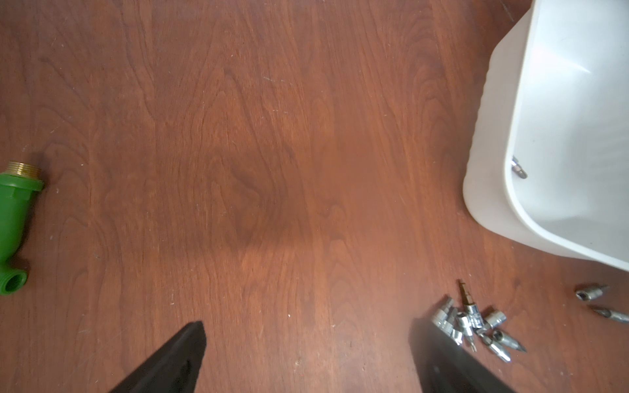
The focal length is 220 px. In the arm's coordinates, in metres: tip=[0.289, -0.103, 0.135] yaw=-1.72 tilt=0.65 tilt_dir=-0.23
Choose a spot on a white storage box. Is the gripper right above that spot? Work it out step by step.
White storage box: at (553, 112)
Going straight down, the gripper lands at: (303, 278)
Error right in the picture ~ 0.298 m
Error up in the picture ~ 0.175 m
Picture right, in the arm's axes = (cos(yaw), sin(yaw)) = (cos(-1.72), sin(-1.72)) = (-0.149, -0.989)
Picture up, in the arm's axes = (-sin(yaw), cos(yaw)) = (0.989, -0.149)
Move = error right * picture right + error up * picture up = 0.298 * (-0.149, -0.989) + 0.175 * (0.989, -0.149) = (0.129, -0.321) m
Goal = tip + move = (0.289, -0.103) + (0.129, -0.321) = (0.418, -0.424) m
Length of the move = sqrt(0.129**2 + (-0.321)**2) = 0.346 m
Lined up (within 0.02 m)? 0.346 >= 0.02, so no
